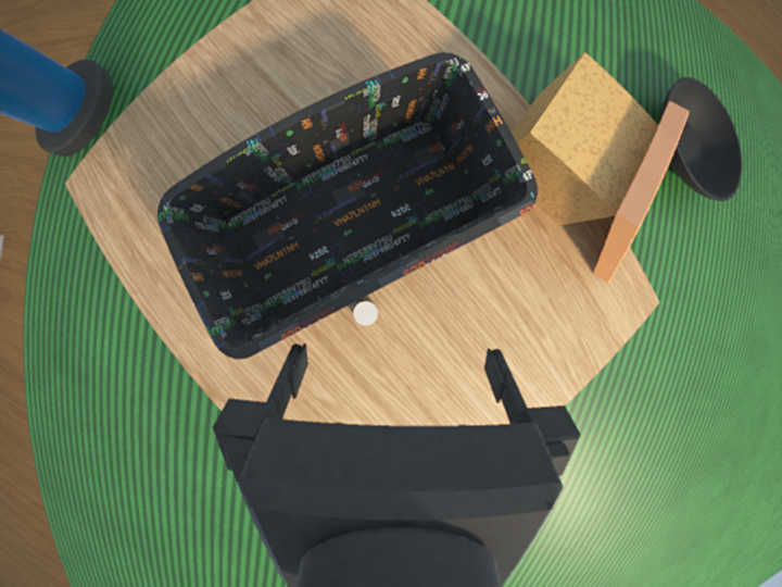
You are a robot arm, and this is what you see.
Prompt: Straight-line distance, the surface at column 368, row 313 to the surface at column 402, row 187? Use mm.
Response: 86 millimeters.

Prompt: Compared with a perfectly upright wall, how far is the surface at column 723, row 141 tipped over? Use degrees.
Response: 29°.

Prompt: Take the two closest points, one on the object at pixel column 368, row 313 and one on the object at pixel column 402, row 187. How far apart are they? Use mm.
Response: 8 millimeters.

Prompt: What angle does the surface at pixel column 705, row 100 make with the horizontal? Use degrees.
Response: 66°.

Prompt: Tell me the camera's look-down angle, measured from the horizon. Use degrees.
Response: 84°.

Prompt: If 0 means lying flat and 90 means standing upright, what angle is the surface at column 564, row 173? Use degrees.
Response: 90°.

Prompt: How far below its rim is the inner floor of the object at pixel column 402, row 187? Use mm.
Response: 84 millimeters.

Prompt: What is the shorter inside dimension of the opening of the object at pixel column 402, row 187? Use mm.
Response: 79 millimeters.

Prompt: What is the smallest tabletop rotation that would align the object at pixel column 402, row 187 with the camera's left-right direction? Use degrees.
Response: 27°.

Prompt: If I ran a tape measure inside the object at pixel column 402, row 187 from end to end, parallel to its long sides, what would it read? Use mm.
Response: 158 millimeters.

